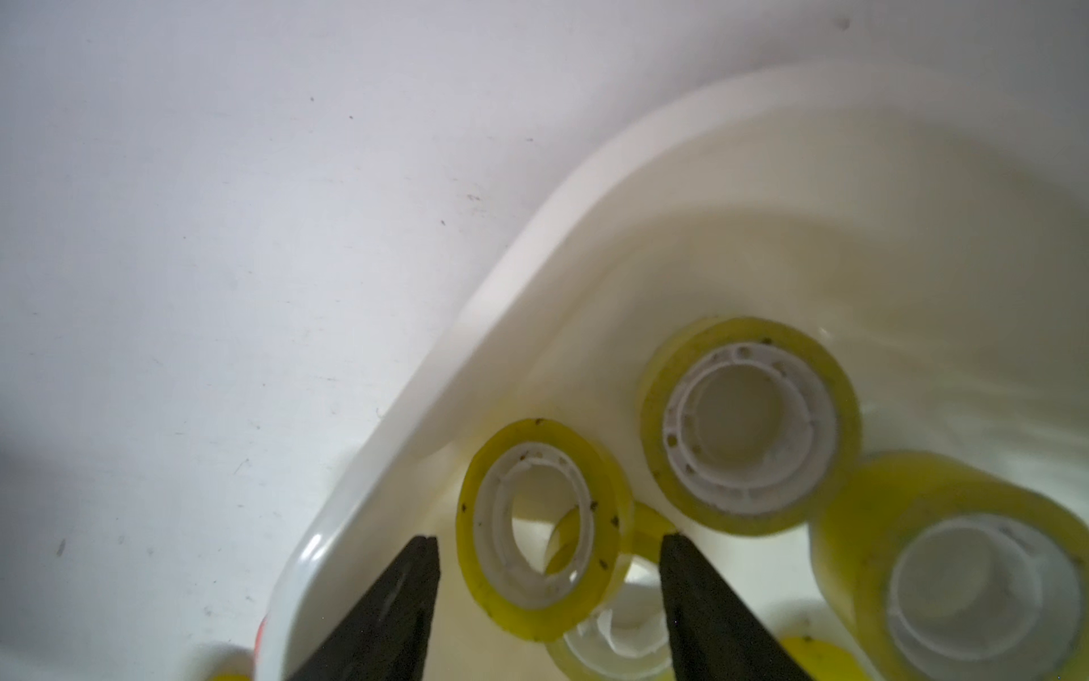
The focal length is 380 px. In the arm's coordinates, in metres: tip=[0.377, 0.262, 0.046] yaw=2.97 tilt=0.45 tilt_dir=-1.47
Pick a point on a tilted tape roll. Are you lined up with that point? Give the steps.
Tilted tape roll: pixel (540, 434)
Spot straight below the gripper: (560, 497)
Gap right in the picture ≈ -0.003 m
Gap up in the picture ≈ 0.025 m
Picture right, in the arm's axes = (cos(yaw), sin(yaw)) = (cos(2.97), sin(2.97)) = (-0.985, 0.171)
Picture up, in the arm's axes = (-sin(yaw), cos(yaw)) = (-0.171, -0.985)
Move = gap right × picture right + gap up × picture up = -0.003 × (-0.985, 0.171) + 0.025 × (-0.171, -0.985) = (-0.001, -0.025) m
New position = tip + move = (0.377, 0.262) + (-0.001, -0.025) = (0.376, 0.237) m
Length of the move = √((-0.001)² + (-0.025)²) = 0.025 m
Lined up (within 0.02 m)? 0.025 ≥ 0.02, so no
